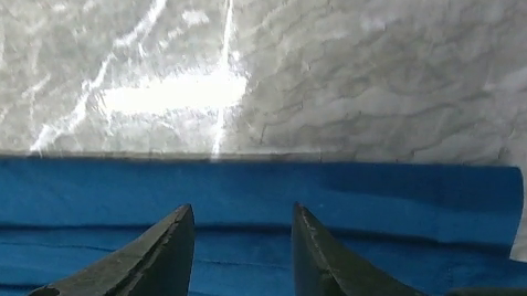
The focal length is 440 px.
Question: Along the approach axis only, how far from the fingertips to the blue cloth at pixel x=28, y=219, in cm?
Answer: Approximately 3.1 cm

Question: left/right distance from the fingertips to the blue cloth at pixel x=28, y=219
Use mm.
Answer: 107 mm left

